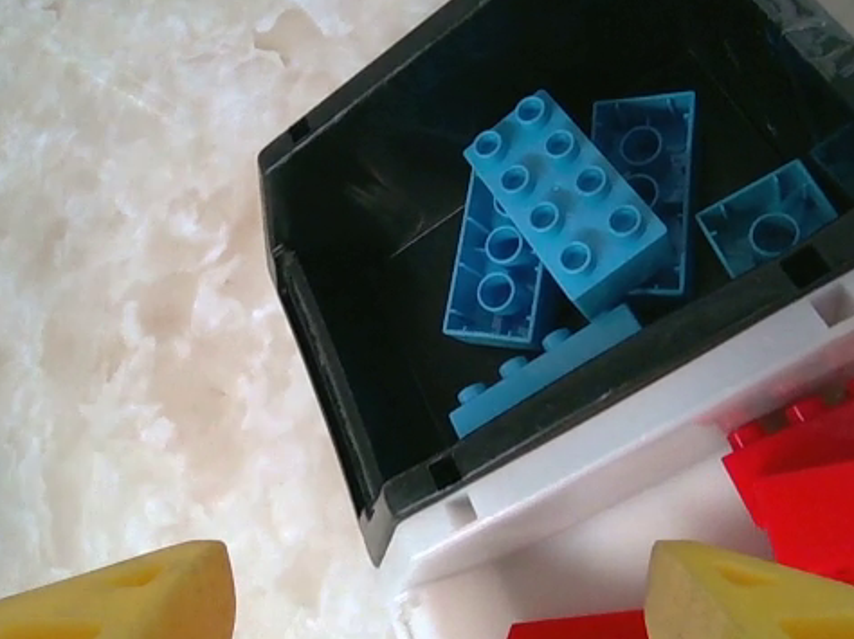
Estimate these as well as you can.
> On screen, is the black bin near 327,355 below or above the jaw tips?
above
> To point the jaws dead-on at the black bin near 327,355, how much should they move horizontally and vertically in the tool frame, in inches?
1.4 inches left, then 1.7 inches down
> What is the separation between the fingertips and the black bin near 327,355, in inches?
5.7 inches
